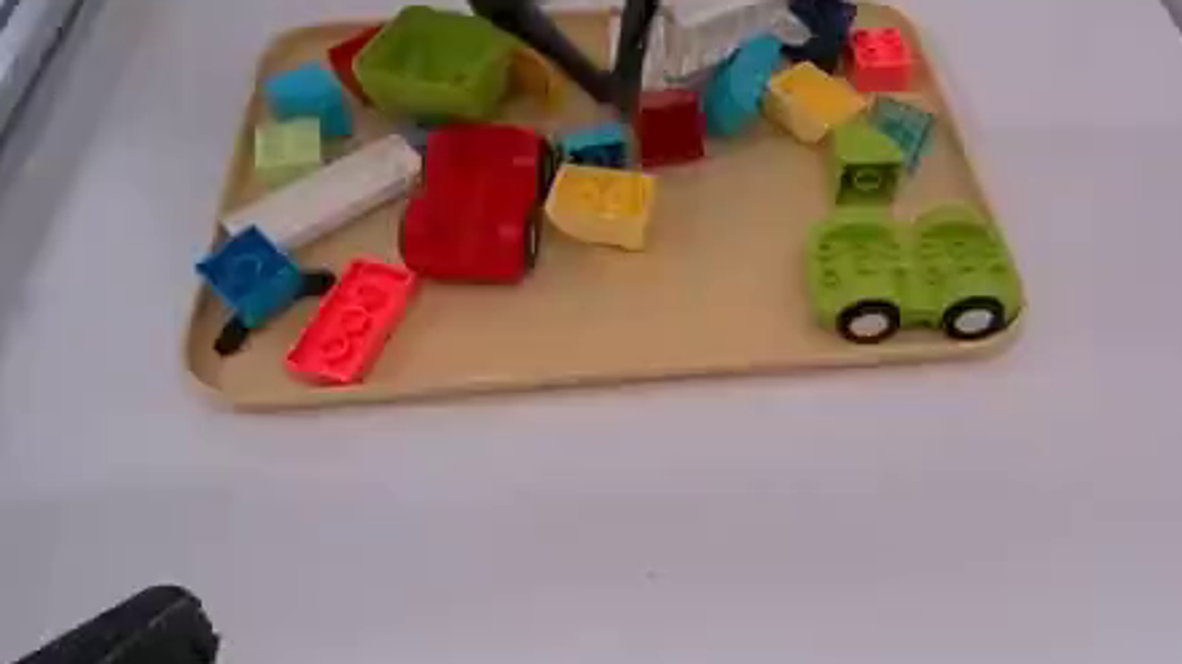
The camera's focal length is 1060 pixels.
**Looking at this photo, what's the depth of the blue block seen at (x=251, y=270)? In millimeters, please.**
465 mm

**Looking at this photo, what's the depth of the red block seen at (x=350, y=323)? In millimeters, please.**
462 mm

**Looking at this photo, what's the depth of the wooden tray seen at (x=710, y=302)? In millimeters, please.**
496 mm

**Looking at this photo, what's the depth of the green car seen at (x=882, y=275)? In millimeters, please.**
475 mm

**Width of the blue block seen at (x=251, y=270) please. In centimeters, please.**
4 cm

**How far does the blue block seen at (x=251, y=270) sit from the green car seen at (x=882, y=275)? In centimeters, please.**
28 cm

